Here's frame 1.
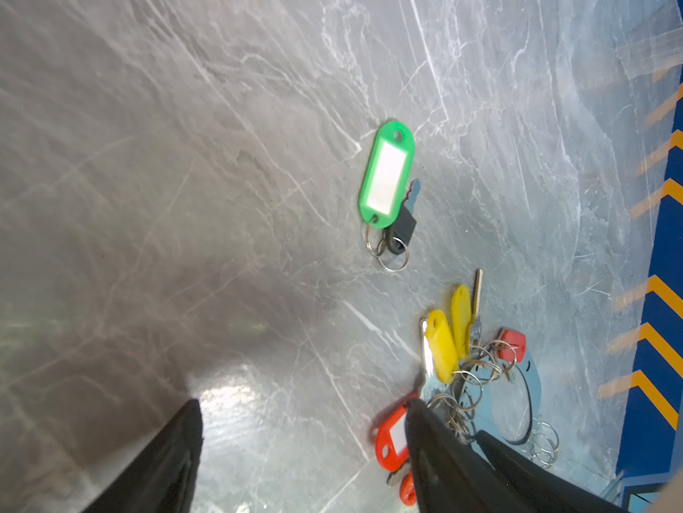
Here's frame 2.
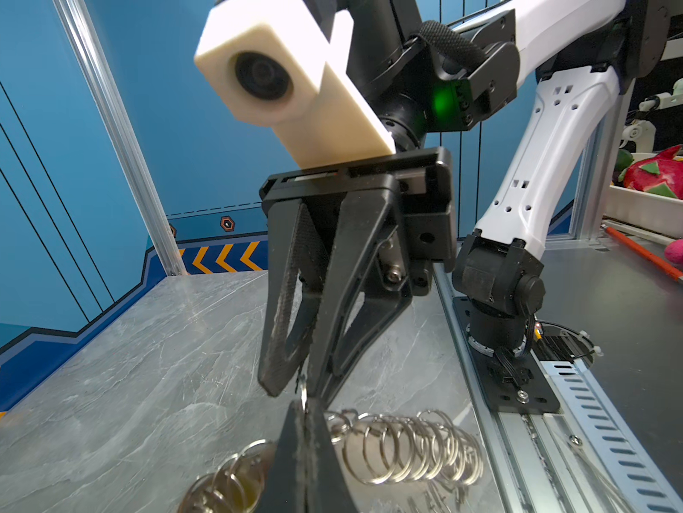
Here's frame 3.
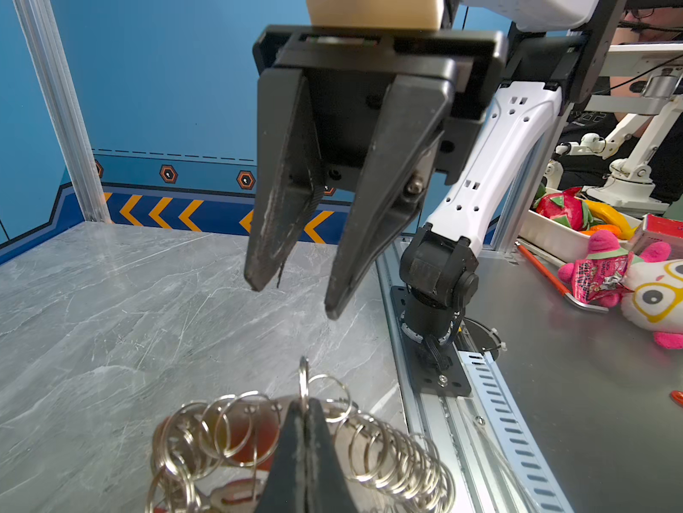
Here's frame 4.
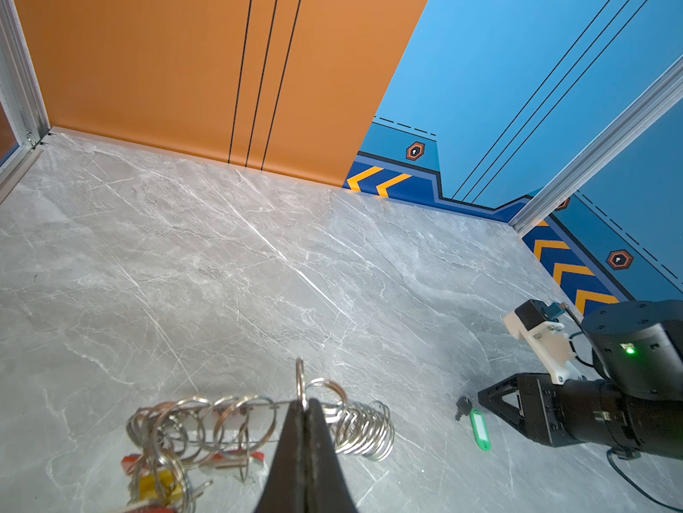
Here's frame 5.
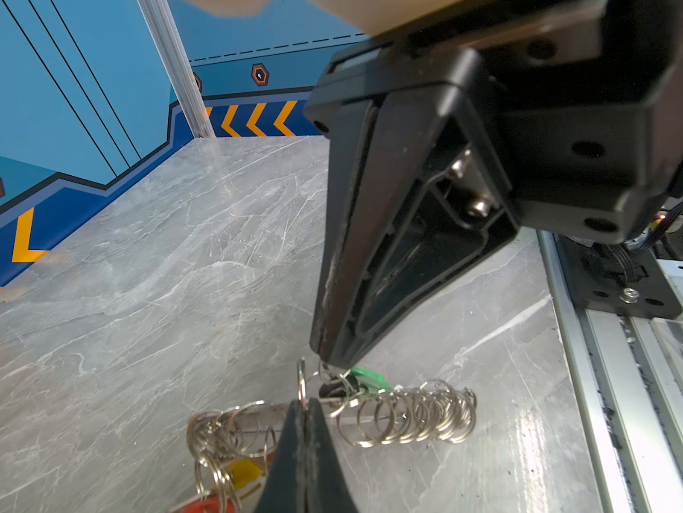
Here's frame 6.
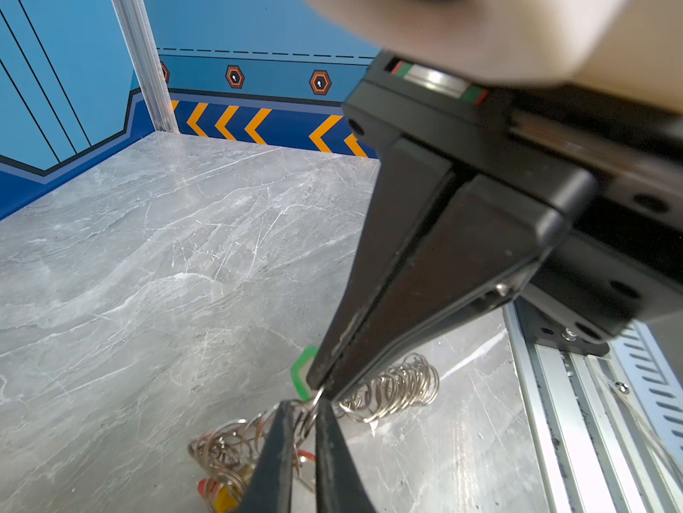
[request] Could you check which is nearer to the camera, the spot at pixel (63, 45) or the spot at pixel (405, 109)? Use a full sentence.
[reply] Looking at the spot at pixel (63, 45) and the spot at pixel (405, 109), what sits nearer the lens is the spot at pixel (405, 109).
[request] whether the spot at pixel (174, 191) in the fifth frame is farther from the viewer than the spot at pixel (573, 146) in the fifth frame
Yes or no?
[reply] yes
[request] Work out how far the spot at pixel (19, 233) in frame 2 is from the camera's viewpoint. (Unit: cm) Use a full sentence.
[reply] Relative to the camera, the spot at pixel (19, 233) in frame 2 sits at a depth of 46.5 cm.
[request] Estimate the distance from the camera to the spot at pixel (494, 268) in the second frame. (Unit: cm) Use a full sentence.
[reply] The spot at pixel (494, 268) in the second frame lies at roughly 35.0 cm from the camera.
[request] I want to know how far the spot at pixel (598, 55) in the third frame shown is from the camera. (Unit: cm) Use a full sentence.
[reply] The distance between the lens and the spot at pixel (598, 55) in the third frame shown is 33.8 cm.
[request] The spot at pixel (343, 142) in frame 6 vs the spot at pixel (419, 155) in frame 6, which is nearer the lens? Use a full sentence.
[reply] In the depth comparison of the spot at pixel (343, 142) in frame 6 and the spot at pixel (419, 155) in frame 6, the closer one is the spot at pixel (419, 155) in frame 6.
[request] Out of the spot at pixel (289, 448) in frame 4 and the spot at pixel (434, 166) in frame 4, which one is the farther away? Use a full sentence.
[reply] Between the spot at pixel (434, 166) in frame 4 and the spot at pixel (289, 448) in frame 4, the one that lies farther from the camera is the spot at pixel (434, 166) in frame 4.
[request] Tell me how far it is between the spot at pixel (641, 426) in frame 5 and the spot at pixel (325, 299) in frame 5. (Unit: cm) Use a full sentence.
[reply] The spot at pixel (325, 299) in frame 5 lies at a distance from the spot at pixel (641, 426) in frame 5 of about 26.5 cm.
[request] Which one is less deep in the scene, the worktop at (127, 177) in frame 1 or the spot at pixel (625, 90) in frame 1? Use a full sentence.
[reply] The nearer to the camera, of the worktop at (127, 177) in frame 1 and the spot at pixel (625, 90) in frame 1, is the worktop at (127, 177) in frame 1.
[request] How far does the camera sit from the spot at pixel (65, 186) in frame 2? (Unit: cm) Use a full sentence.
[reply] The camera's distance to the spot at pixel (65, 186) in frame 2 comes out to 54.7 cm.
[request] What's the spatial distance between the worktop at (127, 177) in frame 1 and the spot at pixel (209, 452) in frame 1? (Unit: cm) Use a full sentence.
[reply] Going straight from the worktop at (127, 177) in frame 1 to the spot at pixel (209, 452) in frame 1 covers 9.5 cm.
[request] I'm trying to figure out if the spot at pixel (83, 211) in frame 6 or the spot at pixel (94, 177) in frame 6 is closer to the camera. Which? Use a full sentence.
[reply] From the camera's viewpoint, the closer of the spot at pixel (83, 211) in frame 6 and the spot at pixel (94, 177) in frame 6 is the spot at pixel (83, 211) in frame 6.
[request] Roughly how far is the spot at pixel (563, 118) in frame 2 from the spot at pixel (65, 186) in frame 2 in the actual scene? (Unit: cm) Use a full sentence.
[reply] The direct distance between the spot at pixel (563, 118) in frame 2 and the spot at pixel (65, 186) in frame 2 works out to 86.3 cm.
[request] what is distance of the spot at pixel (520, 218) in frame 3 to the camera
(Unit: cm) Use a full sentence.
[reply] The spot at pixel (520, 218) in frame 3 appears at a camera distance of 68.5 cm.
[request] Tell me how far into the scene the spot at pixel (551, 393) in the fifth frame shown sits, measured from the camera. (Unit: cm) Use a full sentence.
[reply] The photo places the spot at pixel (551, 393) in the fifth frame shown at a depth of 24.2 cm.
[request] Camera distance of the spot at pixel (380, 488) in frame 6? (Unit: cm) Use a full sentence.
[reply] The range from the camera to the spot at pixel (380, 488) in frame 6 is 21.4 cm.
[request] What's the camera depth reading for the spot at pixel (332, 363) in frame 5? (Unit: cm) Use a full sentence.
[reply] Seen from the camera, the spot at pixel (332, 363) in frame 5 lies at a depth of 9.9 cm.
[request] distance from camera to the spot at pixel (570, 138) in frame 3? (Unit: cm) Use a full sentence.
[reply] The spot at pixel (570, 138) in frame 3 appears at a camera distance of 103.2 cm.
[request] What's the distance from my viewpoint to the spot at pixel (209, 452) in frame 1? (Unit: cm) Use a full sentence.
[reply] The distance from the camera to the spot at pixel (209, 452) in frame 1 is 10.3 cm.
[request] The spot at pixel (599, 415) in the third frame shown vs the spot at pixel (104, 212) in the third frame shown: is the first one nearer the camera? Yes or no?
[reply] yes
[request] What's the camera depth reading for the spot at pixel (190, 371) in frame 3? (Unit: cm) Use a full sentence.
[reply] From where the picture was taken, the spot at pixel (190, 371) in frame 3 is about 34.0 cm away.
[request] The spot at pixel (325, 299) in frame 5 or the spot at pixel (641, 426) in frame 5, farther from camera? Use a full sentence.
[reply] In terms of distance to the camera, between the spot at pixel (325, 299) in frame 5 and the spot at pixel (641, 426) in frame 5 the larger belongs to the spot at pixel (641, 426) in frame 5.
